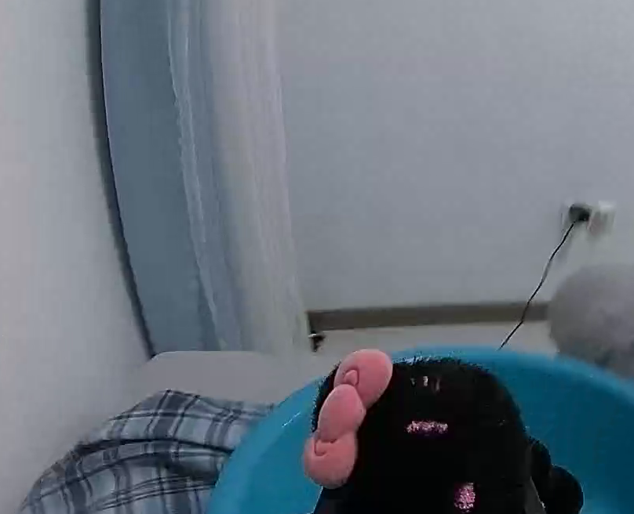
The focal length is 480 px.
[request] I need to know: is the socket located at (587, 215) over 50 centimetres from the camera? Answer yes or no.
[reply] yes
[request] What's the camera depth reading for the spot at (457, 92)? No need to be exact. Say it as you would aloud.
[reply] one hundred seventeen centimetres
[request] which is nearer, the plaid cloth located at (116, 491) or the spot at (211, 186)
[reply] the plaid cloth located at (116, 491)
